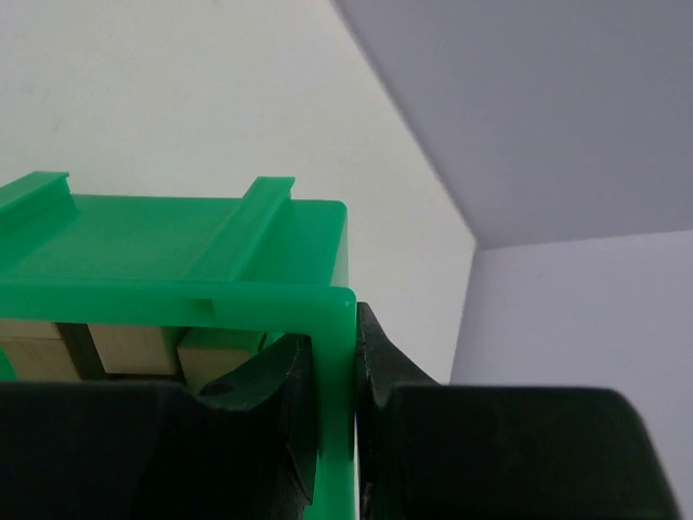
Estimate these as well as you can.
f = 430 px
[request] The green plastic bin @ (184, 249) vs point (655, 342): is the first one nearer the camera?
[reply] yes
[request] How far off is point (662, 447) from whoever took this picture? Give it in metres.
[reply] around 0.471 m
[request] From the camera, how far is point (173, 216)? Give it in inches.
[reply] around 6.1 in
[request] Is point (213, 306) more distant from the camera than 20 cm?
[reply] no
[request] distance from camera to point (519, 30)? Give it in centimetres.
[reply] around 43.0 cm
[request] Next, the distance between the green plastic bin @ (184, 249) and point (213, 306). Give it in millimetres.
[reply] around 38 mm
